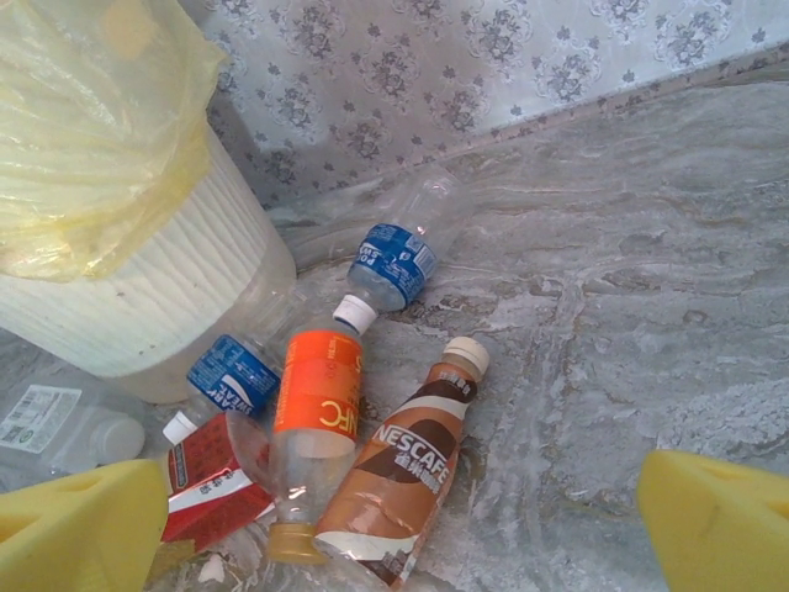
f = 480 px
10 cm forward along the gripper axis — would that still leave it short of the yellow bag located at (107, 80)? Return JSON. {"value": true}
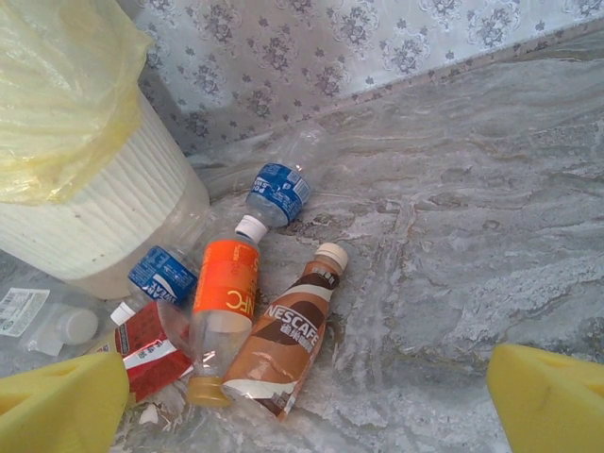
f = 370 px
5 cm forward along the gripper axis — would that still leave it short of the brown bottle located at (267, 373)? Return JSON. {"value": true}
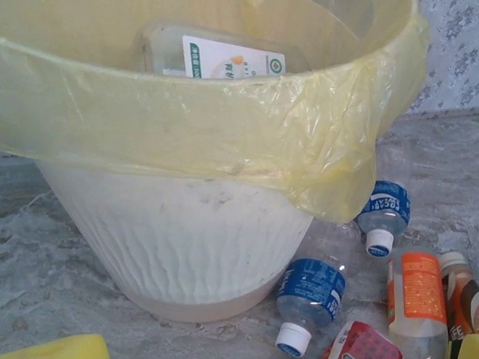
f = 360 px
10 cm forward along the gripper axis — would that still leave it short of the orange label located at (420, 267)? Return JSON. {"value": true}
